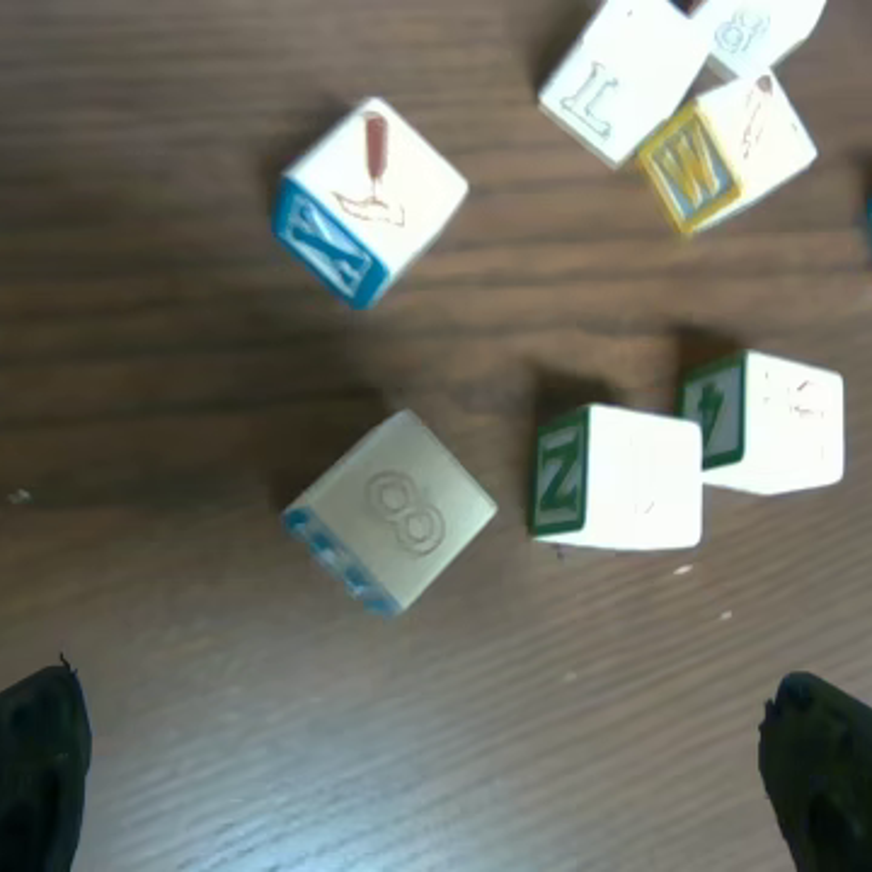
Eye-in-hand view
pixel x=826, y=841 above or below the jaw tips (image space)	Below
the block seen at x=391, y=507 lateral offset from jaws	Left: 6 mm
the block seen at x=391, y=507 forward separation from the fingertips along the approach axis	67 mm
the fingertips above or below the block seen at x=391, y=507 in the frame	Below
